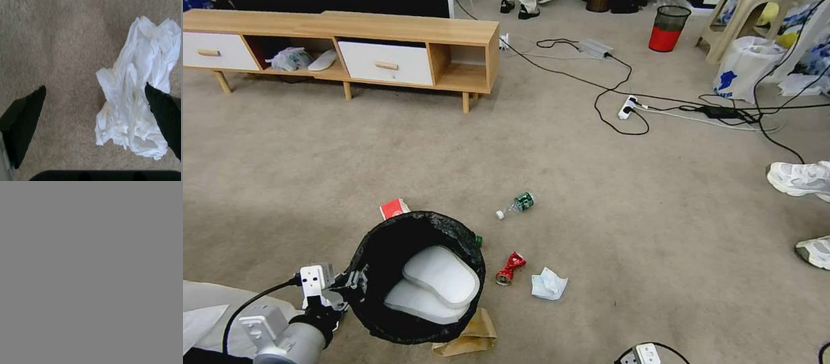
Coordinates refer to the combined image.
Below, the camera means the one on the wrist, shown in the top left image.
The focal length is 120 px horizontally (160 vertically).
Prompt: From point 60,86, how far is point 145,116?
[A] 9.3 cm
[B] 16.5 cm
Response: [A] 9.3 cm

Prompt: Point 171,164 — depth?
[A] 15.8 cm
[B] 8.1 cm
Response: [A] 15.8 cm

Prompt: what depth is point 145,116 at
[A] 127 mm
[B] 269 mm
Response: [A] 127 mm

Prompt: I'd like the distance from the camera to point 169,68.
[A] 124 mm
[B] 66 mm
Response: [A] 124 mm

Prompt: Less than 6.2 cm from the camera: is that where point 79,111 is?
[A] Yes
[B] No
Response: [B] No

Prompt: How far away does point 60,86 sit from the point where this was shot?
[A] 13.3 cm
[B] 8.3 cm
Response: [A] 13.3 cm

